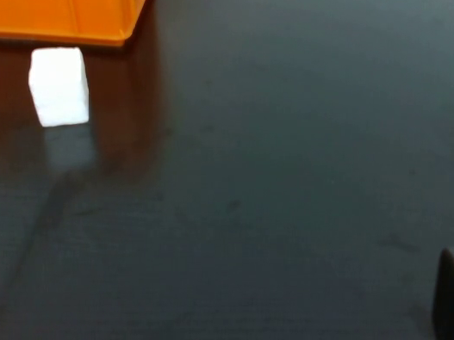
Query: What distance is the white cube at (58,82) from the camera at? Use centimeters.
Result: Roughly 30.3 centimeters from the viewpoint.
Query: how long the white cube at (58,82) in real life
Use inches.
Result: 1.8 inches, roughly.
